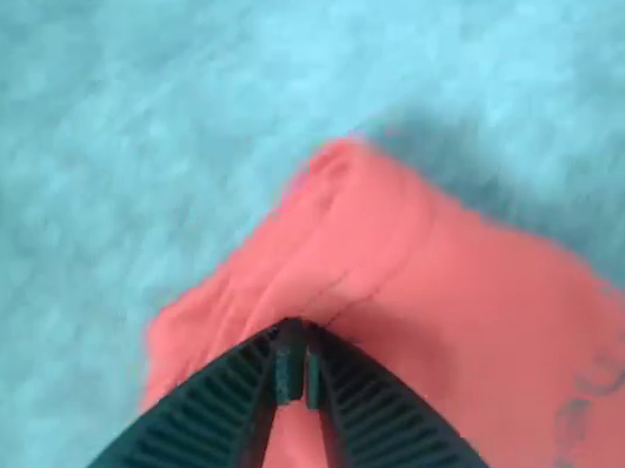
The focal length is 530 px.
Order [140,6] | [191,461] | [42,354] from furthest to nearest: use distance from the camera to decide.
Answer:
[42,354]
[140,6]
[191,461]

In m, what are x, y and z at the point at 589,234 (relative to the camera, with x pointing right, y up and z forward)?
(0.069, 0.000, 0.130)

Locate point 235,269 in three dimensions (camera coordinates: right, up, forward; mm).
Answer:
(-18, -9, 129)

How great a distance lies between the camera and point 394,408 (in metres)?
0.098

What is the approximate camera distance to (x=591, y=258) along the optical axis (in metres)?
0.132

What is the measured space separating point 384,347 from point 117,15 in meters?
0.095

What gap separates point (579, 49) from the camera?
0.116 meters

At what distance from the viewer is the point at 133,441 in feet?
0.288

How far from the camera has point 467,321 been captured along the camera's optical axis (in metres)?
0.125

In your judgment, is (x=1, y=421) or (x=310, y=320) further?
(x=1, y=421)

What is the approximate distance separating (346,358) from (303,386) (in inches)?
0.58

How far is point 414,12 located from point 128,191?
7.6cm

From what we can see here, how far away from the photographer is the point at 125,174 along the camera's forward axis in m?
0.127

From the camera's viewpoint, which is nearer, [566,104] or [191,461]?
[191,461]

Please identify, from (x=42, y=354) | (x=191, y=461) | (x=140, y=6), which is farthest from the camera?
(x=42, y=354)

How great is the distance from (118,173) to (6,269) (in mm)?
39

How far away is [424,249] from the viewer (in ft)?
0.391

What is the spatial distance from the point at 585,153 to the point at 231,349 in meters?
0.093

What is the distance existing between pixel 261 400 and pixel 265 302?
0.028m

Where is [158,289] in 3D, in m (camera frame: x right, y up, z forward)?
(-0.039, -0.014, 0.136)

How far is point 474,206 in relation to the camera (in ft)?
0.419

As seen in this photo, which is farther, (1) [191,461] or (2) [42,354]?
(2) [42,354]

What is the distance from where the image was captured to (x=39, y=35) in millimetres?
118
